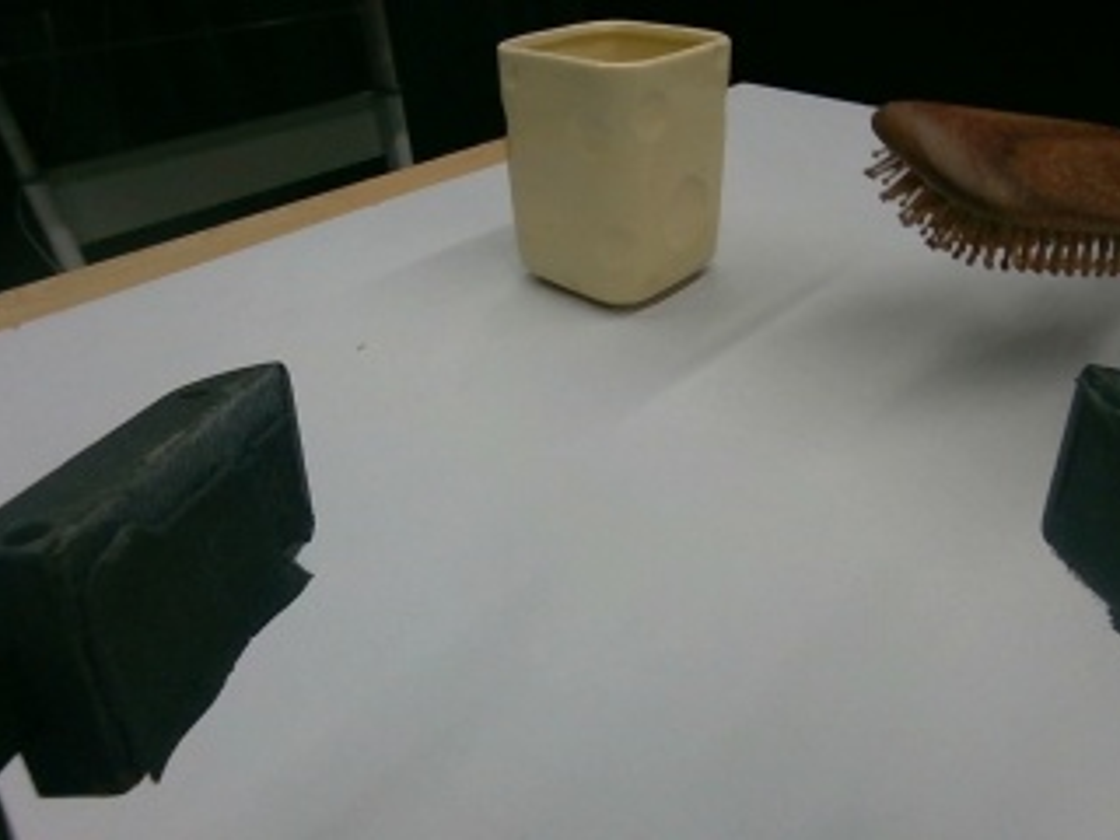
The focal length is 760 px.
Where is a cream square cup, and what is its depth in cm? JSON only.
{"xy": [610, 82], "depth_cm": 29.3}
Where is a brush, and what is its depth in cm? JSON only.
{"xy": [1034, 194], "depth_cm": 24.8}
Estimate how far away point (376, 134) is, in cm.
182.2
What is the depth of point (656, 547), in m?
0.239
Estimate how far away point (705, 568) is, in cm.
23.1
